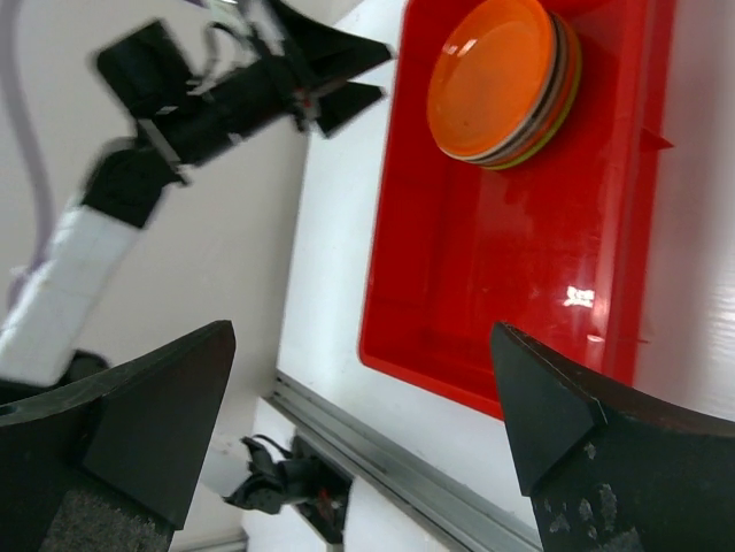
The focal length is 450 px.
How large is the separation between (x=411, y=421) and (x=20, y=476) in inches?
20.09

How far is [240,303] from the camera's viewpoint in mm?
920

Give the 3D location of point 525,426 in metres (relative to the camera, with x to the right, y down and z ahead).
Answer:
(0.038, 0.039, 0.114)

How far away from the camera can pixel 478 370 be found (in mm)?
456

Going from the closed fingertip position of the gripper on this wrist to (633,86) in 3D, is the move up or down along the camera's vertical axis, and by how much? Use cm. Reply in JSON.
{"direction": "up", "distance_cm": 13.9}

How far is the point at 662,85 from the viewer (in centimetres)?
33.5

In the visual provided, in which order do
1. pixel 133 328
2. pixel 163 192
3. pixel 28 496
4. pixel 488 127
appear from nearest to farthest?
pixel 28 496 < pixel 163 192 < pixel 488 127 < pixel 133 328

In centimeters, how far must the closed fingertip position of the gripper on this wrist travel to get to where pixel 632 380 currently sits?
27.5

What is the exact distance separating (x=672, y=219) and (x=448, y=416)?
291 mm

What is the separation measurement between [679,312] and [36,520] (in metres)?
0.363

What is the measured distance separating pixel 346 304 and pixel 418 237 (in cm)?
21.7

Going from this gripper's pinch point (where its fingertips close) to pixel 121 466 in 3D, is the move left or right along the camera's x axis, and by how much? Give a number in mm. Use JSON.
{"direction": "left", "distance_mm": 43}

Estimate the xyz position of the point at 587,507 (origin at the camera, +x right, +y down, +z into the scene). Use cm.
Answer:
(3.8, 4.2, 8.0)

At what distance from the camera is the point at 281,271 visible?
96.1 cm

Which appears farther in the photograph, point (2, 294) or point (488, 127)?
point (2, 294)

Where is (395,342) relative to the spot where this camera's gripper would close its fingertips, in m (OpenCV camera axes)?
(0.027, 0.061, 0.375)

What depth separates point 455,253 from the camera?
1.681ft

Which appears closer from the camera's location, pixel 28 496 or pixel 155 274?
pixel 28 496

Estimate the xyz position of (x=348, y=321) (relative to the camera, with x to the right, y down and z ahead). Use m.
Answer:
(-0.045, 0.075, 0.696)

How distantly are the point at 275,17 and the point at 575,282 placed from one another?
0.334 m

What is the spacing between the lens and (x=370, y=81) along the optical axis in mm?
736

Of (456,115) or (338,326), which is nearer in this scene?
(456,115)

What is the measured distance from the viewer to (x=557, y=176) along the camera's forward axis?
0.410m

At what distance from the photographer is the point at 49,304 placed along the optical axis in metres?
0.397

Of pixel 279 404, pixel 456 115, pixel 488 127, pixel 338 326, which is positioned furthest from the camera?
pixel 279 404

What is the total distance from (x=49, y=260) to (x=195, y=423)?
36.2 cm

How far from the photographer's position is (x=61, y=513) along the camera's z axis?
7.0 centimetres
